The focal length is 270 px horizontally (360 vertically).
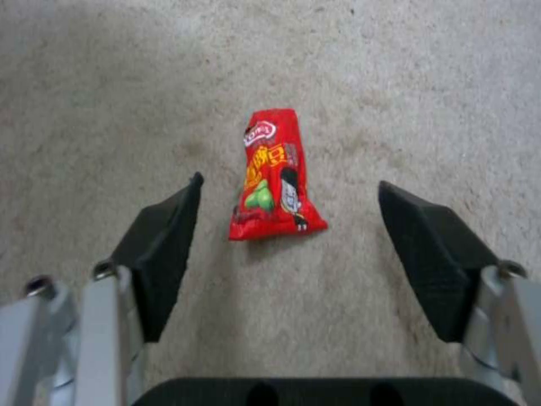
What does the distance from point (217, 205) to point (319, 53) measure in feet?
0.406

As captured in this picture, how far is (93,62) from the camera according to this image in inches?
7.97

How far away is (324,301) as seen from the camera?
139mm

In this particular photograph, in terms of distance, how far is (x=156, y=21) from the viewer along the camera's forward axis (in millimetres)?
223

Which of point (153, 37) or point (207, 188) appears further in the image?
point (153, 37)

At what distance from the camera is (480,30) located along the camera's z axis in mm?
235

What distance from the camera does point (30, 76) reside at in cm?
19.4

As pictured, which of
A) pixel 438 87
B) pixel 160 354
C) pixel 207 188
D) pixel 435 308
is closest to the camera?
pixel 435 308

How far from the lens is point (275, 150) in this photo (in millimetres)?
148

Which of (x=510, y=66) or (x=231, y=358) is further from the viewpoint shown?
(x=510, y=66)

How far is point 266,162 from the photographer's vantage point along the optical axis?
0.145 m

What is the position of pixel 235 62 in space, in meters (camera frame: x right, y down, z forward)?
(-0.027, -0.078, 0.207)

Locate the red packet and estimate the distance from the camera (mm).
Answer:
[273, 181], 141 mm

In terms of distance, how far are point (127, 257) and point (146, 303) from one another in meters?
0.012

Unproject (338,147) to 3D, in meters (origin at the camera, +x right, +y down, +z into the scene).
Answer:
(0.043, -0.026, 0.179)

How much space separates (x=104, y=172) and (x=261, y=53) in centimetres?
12.6

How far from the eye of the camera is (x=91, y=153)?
0.559 ft

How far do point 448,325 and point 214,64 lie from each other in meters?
0.187
